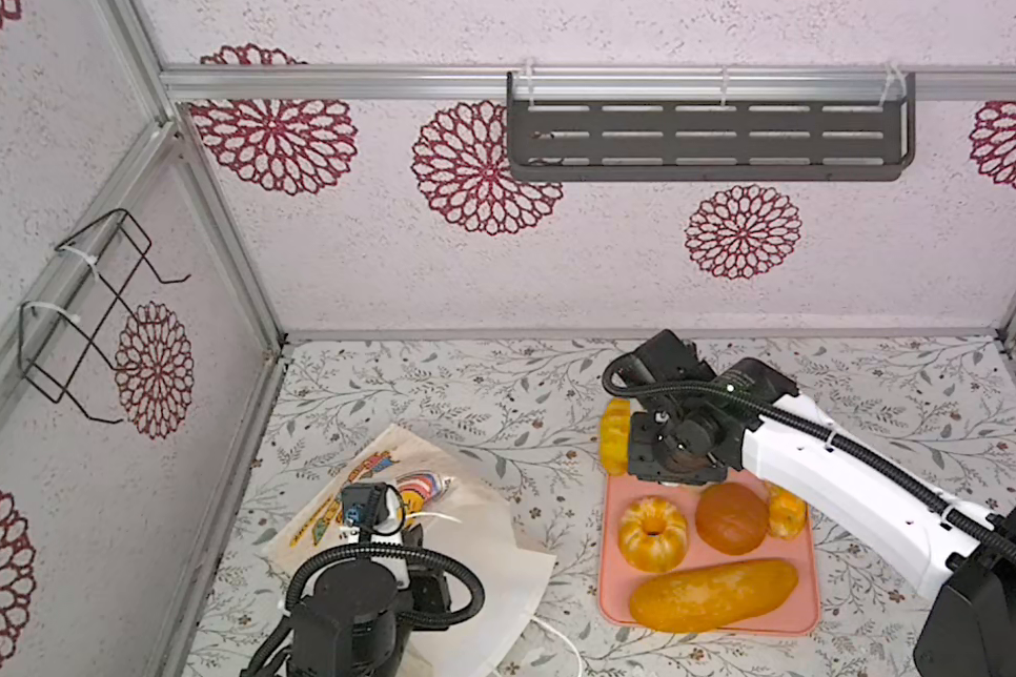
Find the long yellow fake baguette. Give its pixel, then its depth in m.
(694, 600), 0.896 m
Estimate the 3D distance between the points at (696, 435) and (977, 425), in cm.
68.1
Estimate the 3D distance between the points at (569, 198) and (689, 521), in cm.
47.9
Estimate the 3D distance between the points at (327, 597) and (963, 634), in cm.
42.3
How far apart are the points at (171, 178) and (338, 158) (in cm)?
21.4
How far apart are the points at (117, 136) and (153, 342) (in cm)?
24.2
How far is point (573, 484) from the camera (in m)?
1.07
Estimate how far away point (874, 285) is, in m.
1.23
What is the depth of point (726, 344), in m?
1.23
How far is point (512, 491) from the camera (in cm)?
105.8
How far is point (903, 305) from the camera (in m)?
1.25
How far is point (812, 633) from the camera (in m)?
0.93
